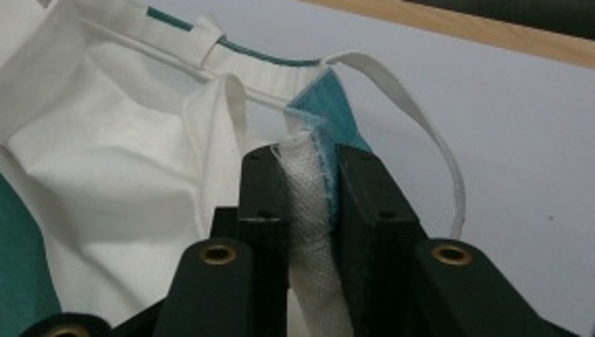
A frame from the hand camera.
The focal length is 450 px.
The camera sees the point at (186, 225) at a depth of ten inches.
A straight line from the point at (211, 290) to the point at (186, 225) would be eight inches long.
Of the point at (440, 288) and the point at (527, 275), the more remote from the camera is the point at (527, 275).
